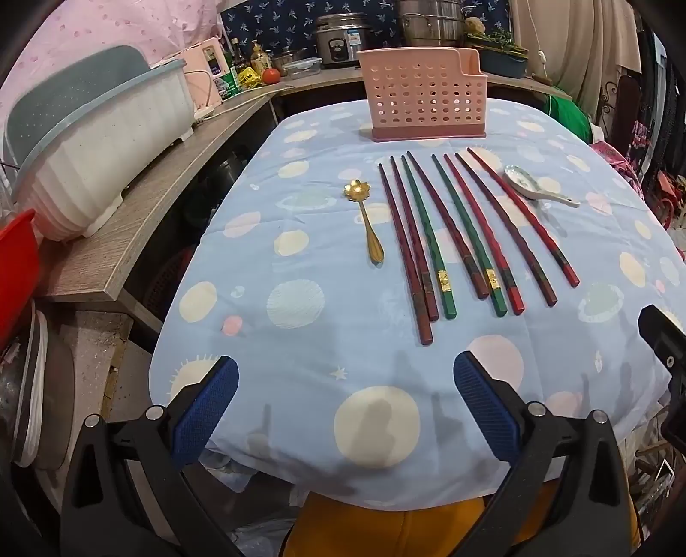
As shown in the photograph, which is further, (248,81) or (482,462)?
(248,81)

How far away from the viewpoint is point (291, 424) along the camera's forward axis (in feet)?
0.491

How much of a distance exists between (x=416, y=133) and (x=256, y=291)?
1.049 ft

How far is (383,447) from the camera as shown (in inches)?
5.19

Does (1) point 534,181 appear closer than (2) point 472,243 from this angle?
No

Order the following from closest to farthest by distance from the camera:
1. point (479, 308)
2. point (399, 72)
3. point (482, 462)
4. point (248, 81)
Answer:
point (482, 462) → point (479, 308) → point (399, 72) → point (248, 81)

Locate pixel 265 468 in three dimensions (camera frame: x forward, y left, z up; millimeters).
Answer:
(134, 52, -125)

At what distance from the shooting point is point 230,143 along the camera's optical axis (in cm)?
62.7

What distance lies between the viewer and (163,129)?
340mm

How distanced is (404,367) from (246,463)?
0.419ft

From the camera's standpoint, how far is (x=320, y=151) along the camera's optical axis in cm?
37.2

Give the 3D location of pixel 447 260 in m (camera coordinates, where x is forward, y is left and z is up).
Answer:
(0.206, -0.085, 0.015)

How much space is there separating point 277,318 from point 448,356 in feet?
0.430

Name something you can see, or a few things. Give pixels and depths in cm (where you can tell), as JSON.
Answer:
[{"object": "gold flower-shaped spoon", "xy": [365, 218], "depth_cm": 25.4}, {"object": "light blue patterned cloth", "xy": [325, 274], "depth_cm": 22.1}, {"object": "wooden counter", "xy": [142, 223], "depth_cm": 22.6}, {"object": "white dish rack", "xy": [99, 145]}, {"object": "pink perforated utensil holder", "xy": [422, 92], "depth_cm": 28.9}, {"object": "rice cooker", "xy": [340, 38]}]

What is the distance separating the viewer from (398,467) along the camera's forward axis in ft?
0.403

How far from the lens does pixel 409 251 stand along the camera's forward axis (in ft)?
0.710

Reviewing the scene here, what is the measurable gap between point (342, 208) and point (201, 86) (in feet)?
2.336

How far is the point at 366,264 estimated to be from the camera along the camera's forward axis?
21.9cm
